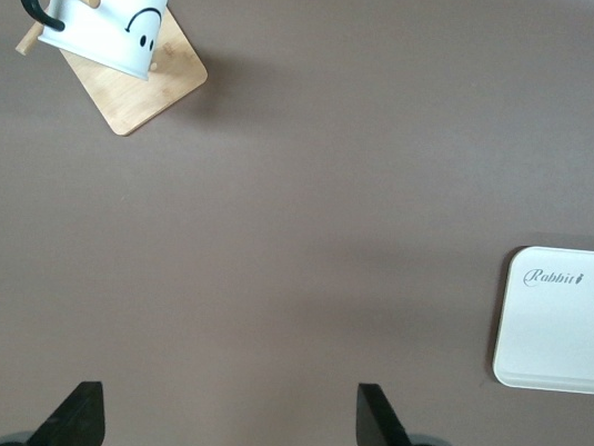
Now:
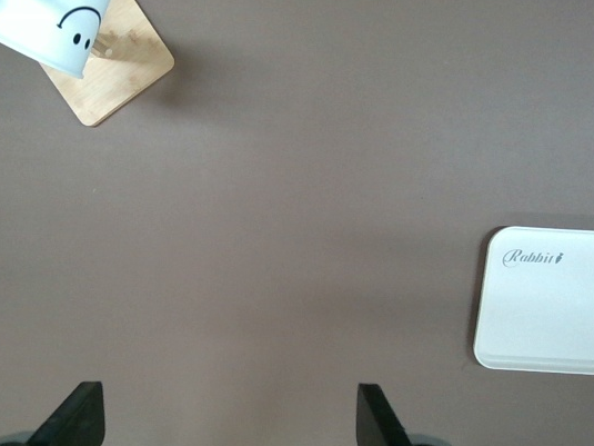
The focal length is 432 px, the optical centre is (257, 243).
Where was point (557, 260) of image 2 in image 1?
[578, 281]
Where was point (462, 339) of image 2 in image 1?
[481, 357]
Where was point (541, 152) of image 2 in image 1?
[564, 174]
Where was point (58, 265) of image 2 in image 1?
[83, 271]
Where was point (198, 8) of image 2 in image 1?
[232, 24]
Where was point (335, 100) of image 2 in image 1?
[364, 117]
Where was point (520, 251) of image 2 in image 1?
[541, 271]
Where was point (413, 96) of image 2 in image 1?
[440, 115]
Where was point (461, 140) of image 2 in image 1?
[486, 160]
